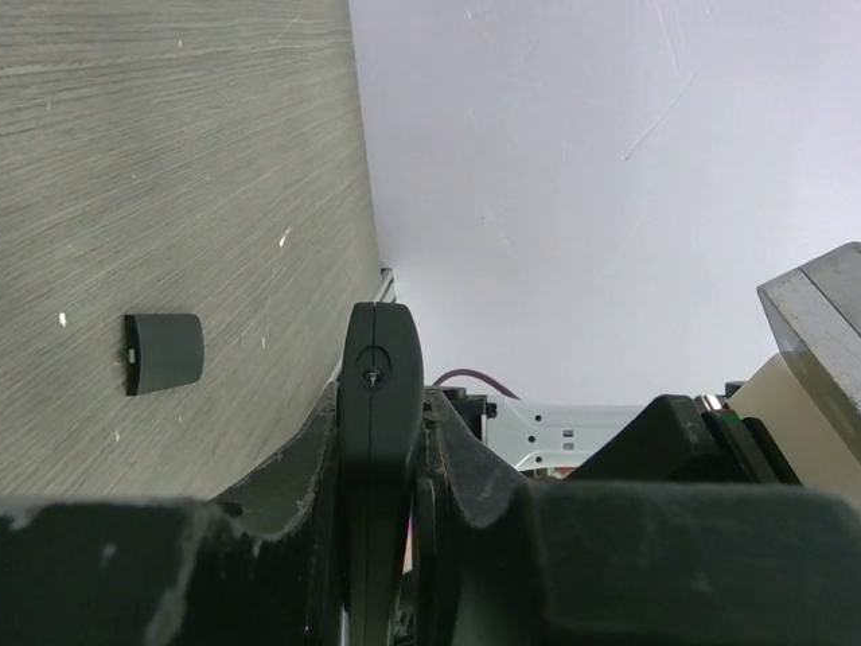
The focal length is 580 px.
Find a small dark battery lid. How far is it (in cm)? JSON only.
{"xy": [163, 335], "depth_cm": 28.9}
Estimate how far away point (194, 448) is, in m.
0.325
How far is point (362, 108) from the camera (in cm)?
70.6
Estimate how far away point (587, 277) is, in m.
0.765
